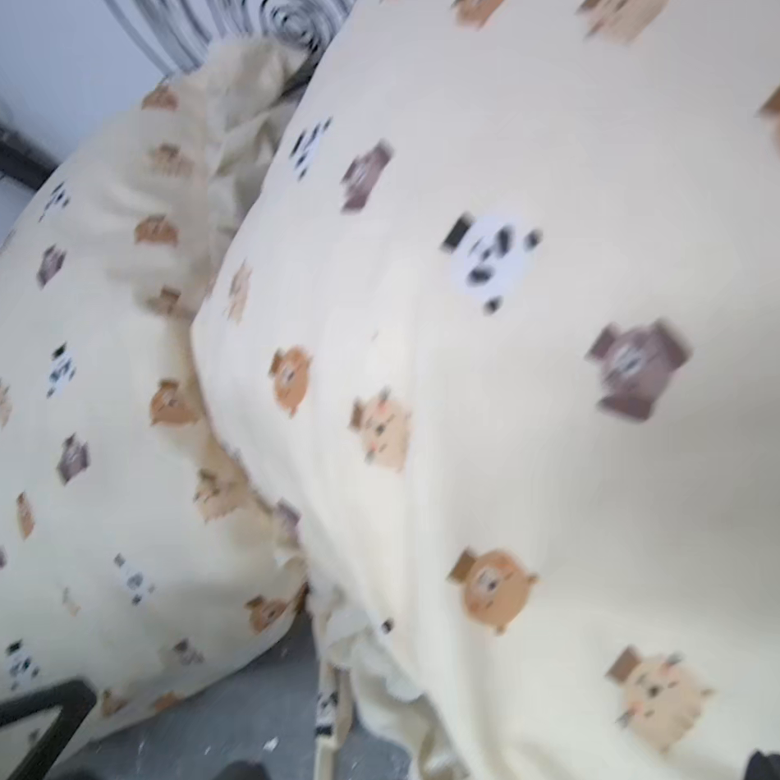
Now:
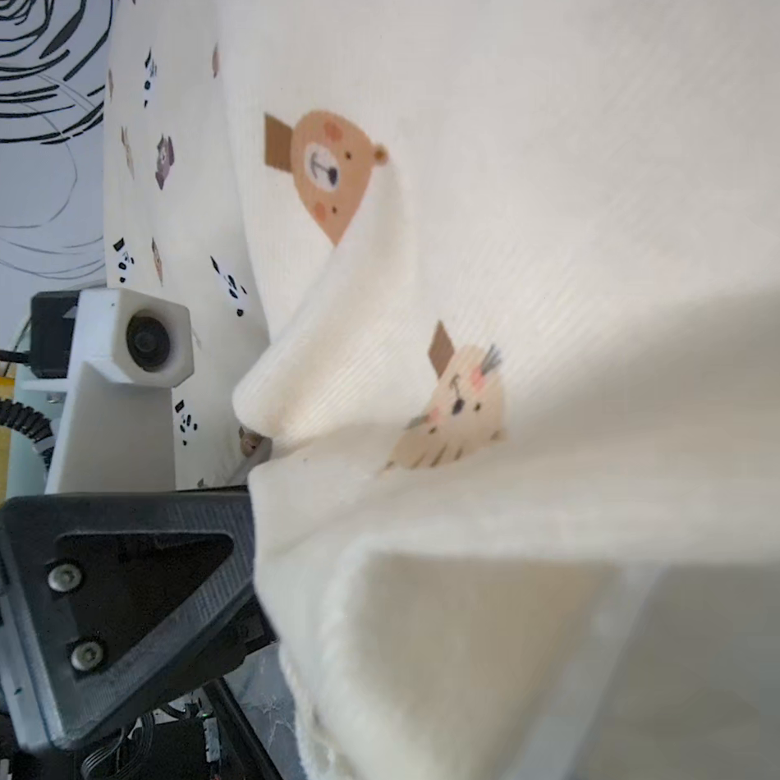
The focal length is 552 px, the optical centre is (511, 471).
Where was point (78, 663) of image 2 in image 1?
moved
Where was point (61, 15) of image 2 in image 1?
out of view
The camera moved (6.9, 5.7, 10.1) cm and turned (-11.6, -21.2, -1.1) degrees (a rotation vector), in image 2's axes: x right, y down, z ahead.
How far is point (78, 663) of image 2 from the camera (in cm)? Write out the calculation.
Match in image 1: it moved, so can't triangulate
Depth ≈ 13.7 cm
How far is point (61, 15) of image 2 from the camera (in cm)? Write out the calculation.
Match in image 1: out of view, so can't triangulate
Depth ≈ 60.8 cm
